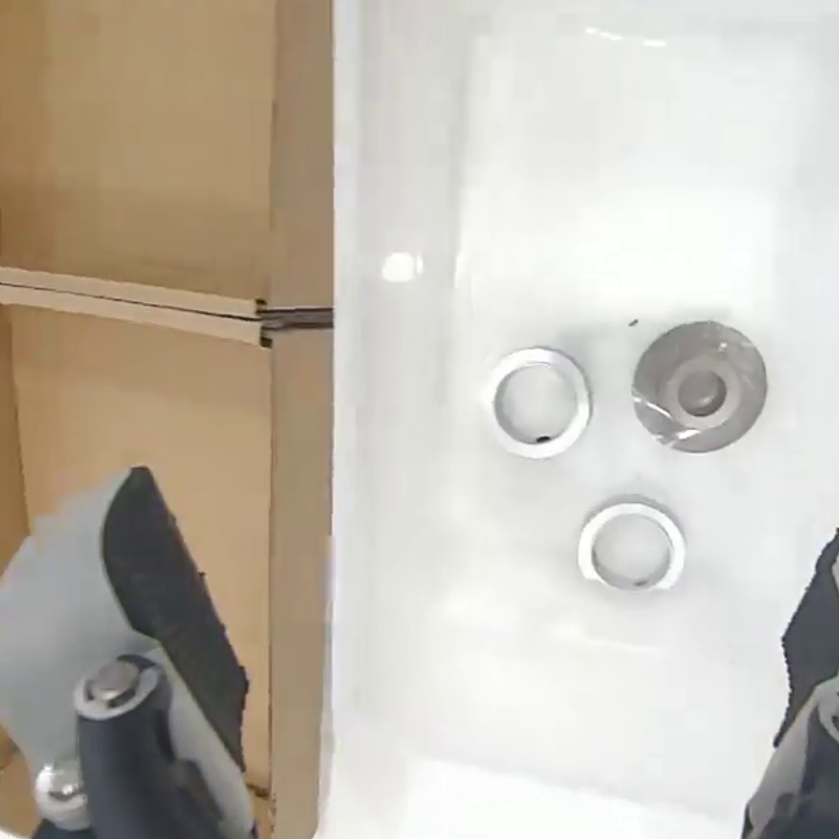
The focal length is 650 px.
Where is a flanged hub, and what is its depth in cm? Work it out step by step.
Location: (700, 389)
Edge pixels: (657, 438), (742, 333)
Span in pixels = sqrt((742 - 657)**2 + (438 - 333)**2) = 135 px
Real span ~ 5.5 cm
Distance from the camera = focal length * real span / span in pixels = 650 * 5.5 / 135 = 26.5 cm
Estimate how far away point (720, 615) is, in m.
0.311
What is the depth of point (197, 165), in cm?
30.8
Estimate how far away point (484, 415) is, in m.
0.309
